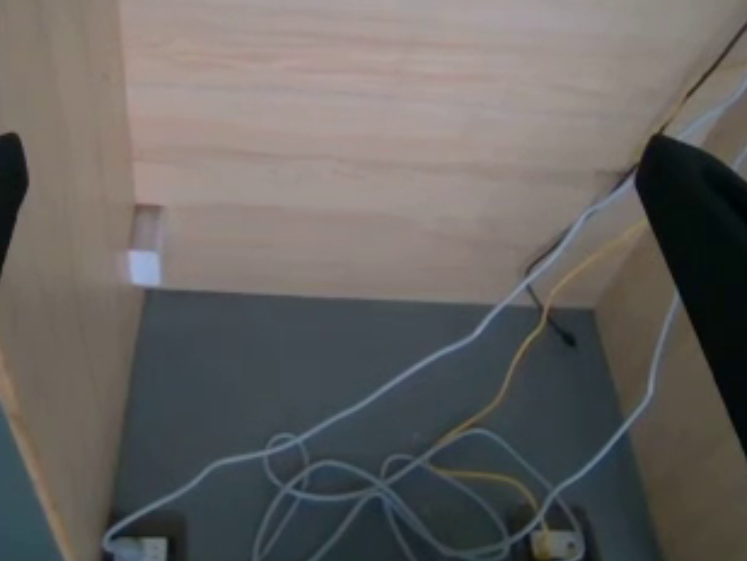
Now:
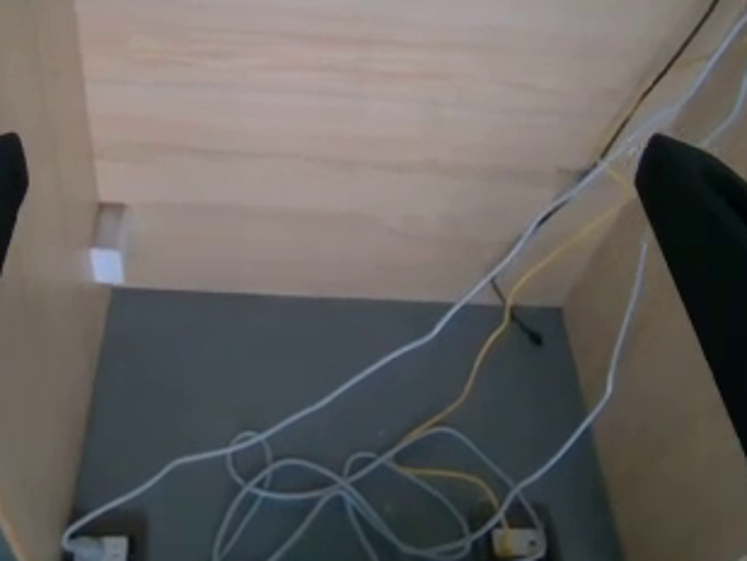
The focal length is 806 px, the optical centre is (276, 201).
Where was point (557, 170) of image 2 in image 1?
[596, 172]
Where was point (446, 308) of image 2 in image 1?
[486, 310]
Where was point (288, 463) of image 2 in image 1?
[326, 464]
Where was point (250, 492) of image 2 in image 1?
[288, 493]
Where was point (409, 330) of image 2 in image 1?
[448, 331]
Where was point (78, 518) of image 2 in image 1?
[119, 519]
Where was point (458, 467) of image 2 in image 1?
[495, 469]
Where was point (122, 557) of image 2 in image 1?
[161, 558]
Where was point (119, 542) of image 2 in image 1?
[159, 544]
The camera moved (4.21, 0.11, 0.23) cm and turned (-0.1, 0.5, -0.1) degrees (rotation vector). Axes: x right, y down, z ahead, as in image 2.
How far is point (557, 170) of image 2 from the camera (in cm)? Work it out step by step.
In image 1: (596, 172)
Lens distortion: small
Without the rotation = (596, 172) rotated by (0.1, -0.5, 0.1) degrees = (588, 171)
Parallax in x = 588 - 557 = 31 px
Pixels from centre = 588 - 276 = 312 px
Depth = (focal length * move right - pixels from centre * move ahead) / parallax = (806 * 4.21 - 312 * 0.23) / 31 = (3393.26 - 71.76) / 31 = 3321.5 / 31 = 107.1 cm
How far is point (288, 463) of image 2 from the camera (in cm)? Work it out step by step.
In image 1: (326, 464)
Lens distortion: small
Without the rotation = (326, 464) rotated by (0.1, -0.5, 0.1) degrees = (318, 462)
Parallax in x = 318 - 288 = 30 px
Pixels from centre = 318 - 276 = 42 px
Depth = (focal length * move right - pixels from centre * move ahead) / parallax = (806 * 4.21 - 42 * 0.23) / 30 = (3393.26 - 9.66) / 30 = 3383.6 / 30 = 112.8 cm
